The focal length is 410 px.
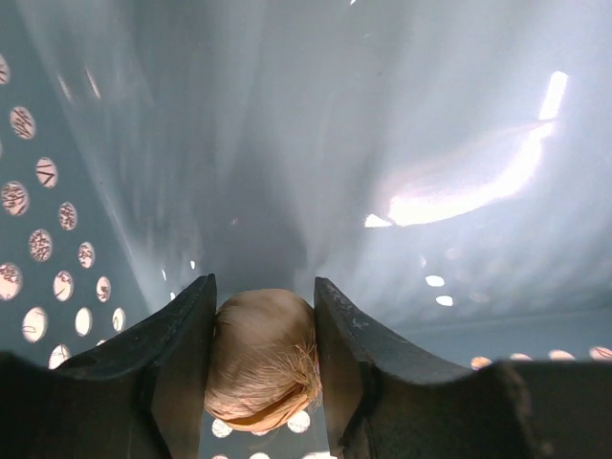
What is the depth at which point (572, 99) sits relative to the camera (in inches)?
5.12

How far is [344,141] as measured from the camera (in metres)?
0.13

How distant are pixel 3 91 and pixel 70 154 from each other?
0.03 metres

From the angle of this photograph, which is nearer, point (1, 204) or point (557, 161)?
point (1, 204)

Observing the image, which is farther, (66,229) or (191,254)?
(191,254)

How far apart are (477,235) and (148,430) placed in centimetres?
13.2

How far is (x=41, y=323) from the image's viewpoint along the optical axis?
10.9 cm

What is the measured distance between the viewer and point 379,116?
5.13 inches

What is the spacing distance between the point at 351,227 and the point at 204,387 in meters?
0.07

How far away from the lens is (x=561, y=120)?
0.438 feet

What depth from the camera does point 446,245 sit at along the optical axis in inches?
6.23

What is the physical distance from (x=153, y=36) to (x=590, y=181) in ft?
0.48

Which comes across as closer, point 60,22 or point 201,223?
point 60,22

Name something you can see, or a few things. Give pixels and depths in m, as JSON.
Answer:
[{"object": "tan garlic-like toy bulb", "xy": [262, 355], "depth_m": 0.121}]

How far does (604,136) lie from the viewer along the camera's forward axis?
0.449 feet

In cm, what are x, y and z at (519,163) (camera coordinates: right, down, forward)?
(7.0, -2.2, 14.1)

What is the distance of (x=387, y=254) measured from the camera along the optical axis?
16.0 centimetres

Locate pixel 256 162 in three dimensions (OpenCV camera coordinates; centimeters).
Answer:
(-1.7, -2.2, 13.7)
